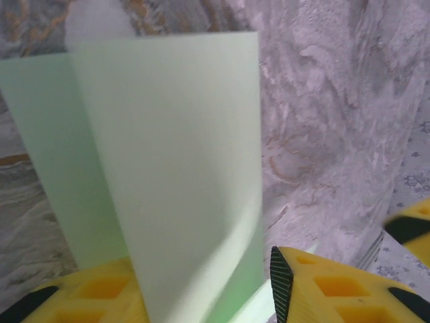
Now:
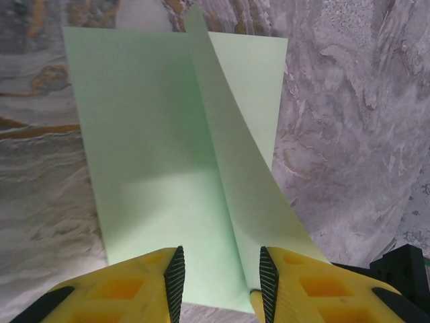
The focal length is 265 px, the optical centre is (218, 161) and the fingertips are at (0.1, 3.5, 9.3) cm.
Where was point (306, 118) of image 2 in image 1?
[290, 122]
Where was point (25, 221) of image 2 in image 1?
out of view
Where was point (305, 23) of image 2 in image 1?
[283, 24]
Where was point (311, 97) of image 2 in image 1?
[294, 100]
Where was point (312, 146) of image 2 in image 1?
[298, 150]
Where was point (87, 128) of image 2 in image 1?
[38, 157]
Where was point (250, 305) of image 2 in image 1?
out of view
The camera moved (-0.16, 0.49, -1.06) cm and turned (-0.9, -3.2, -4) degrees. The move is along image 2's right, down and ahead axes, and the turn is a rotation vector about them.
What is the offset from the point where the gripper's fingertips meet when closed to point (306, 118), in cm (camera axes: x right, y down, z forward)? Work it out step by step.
Same point in image 1: (290, 122)
Lens distortion: small
With the camera's turn undone = (290, 122) rotated by (0.9, 3.2, 4) degrees = (309, 123)
Disparity in y = 123 − 118 = 5 px, too small to triangulate
Depth by eye ≈ 16.4 cm
Right of the camera = (x − centre x) × depth / focal length = (306 − 218) × 16.4 / 265 = 5.4 cm
Down from the camera = (y − centre y) × depth / focal length = (118 − 161) × 16.4 / 265 = -2.7 cm
From the fingertips = (right, down, depth) − fingertips = (5.4, -2.7, 16.4) − (0.1, 3.5, 9.3) = (5.3, -6.2, 7.1) cm
Is that point where the fingertips would close? no
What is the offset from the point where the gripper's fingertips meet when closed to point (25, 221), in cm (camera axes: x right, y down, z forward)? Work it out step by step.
Same point in image 1: out of view, so can't triangulate
Depth by eye ≈ 7.7 cm
Right of the camera = (x − centre x) × depth / focal length = (25 − 218) × 7.7 / 265 = -5.6 cm
Down from the camera = (y − centre y) × depth / focal length = (221 − 161) × 7.7 / 265 = 1.7 cm
From the fingertips = (right, down, depth) − fingertips = (-5.6, 1.7, 7.7) − (0.1, 3.5, 9.3) = (-5.7, -1.8, -1.6) cm
Is that point where the fingertips would close? no
